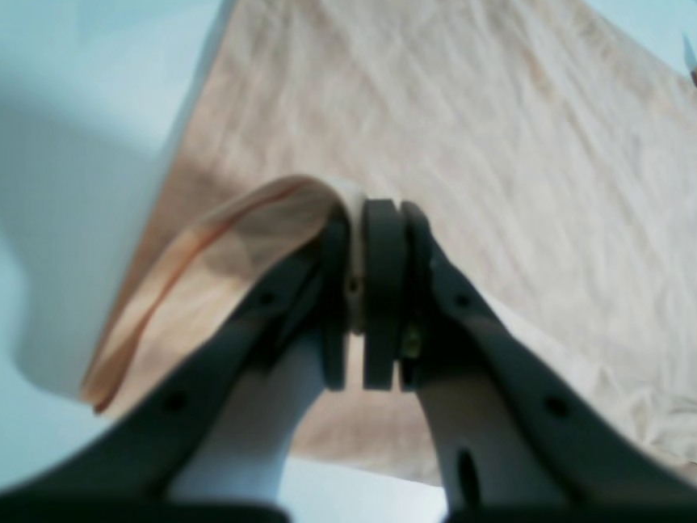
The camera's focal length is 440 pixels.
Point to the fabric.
x=489, y=128
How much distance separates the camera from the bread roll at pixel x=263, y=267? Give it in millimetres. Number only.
not in frame
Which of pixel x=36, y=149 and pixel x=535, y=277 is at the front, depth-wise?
pixel x=36, y=149
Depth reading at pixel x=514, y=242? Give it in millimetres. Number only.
240
